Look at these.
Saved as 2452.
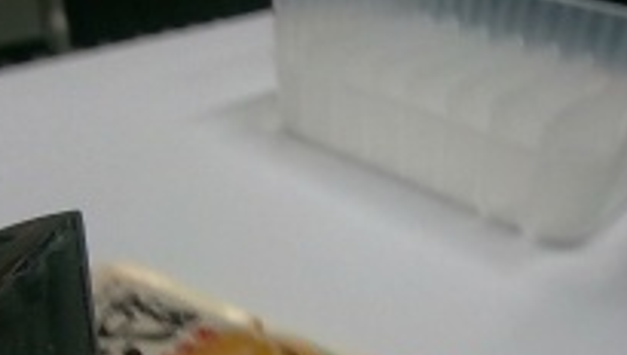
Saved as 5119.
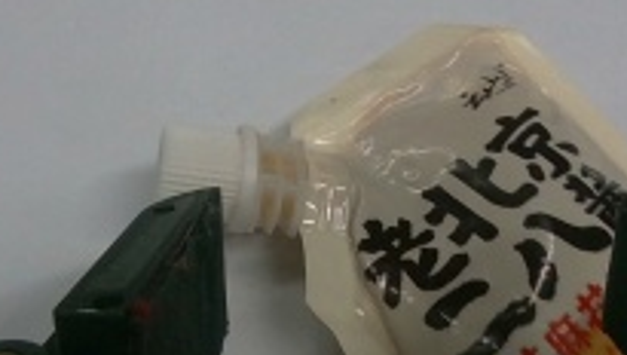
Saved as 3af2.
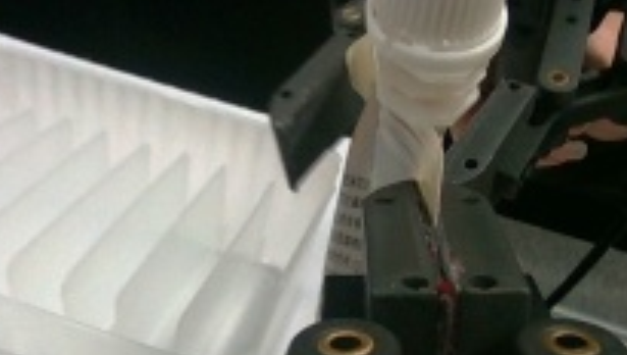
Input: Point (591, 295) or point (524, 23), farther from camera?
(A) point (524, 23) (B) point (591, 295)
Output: B
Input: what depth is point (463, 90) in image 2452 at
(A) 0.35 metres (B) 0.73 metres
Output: A
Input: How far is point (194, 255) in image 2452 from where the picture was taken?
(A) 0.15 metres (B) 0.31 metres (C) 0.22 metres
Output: B
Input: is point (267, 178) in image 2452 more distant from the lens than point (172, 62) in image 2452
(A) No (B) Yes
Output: A
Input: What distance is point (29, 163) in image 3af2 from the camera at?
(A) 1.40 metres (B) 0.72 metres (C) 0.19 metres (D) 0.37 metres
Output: D
